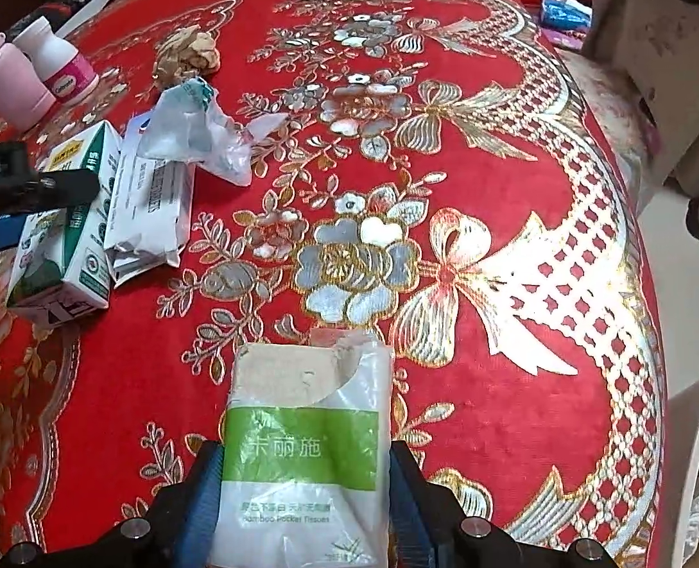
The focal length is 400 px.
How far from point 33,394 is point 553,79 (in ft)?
1.177

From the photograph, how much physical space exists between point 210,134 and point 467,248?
0.398 ft

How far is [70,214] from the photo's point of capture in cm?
15.7

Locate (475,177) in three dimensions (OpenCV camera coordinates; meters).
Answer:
(0.058, -0.050, 0.173)

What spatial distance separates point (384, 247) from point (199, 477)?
4.38 inches

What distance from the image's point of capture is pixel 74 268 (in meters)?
0.148

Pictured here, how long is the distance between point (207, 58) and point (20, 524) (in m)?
0.320

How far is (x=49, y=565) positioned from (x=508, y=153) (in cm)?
22.6

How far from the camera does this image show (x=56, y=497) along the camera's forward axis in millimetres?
128

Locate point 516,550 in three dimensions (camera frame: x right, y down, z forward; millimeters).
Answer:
(36, 51, 61)

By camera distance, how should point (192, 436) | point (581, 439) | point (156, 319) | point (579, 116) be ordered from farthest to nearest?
point (579, 116) > point (156, 319) > point (192, 436) > point (581, 439)

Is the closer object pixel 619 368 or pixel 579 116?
pixel 619 368

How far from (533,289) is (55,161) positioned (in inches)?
10.32

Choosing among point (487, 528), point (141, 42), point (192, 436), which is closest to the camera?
point (487, 528)

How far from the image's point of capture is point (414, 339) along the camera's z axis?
0.141m

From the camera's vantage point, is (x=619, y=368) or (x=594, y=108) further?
(x=594, y=108)

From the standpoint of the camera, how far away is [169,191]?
0.173 meters

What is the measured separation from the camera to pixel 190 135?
0.159 meters

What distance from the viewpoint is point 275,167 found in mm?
194

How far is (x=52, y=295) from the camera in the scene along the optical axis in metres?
0.143

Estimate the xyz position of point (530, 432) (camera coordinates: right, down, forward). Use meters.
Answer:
(0.064, 0.048, 0.119)

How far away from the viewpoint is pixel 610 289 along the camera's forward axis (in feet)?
0.457

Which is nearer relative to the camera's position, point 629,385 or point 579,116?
point 629,385
